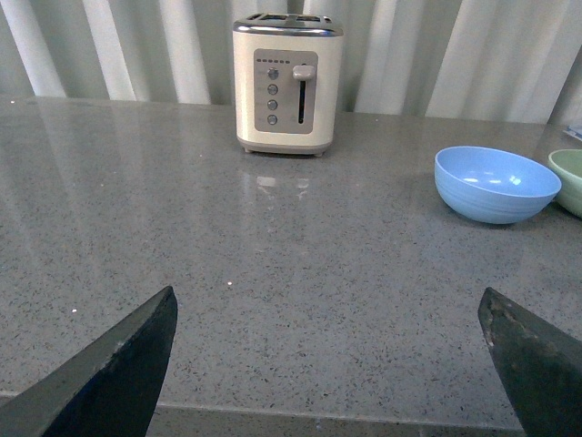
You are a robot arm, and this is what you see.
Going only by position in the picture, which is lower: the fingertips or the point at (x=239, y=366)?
In the picture, the point at (x=239, y=366) appears lower than the fingertips.
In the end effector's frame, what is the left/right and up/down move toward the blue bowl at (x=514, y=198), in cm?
Aligning the claw with the blue bowl at (x=514, y=198) in the gripper's own frame takes 21.2 centimetres right and 8.6 centimetres down.
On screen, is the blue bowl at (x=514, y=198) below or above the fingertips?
The blue bowl at (x=514, y=198) appears above the fingertips in the shot.
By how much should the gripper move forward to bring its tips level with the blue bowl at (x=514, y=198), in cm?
Along the gripper's pointing direction, the blue bowl at (x=514, y=198) lies ahead of the fingertips by 24.3 centimetres.
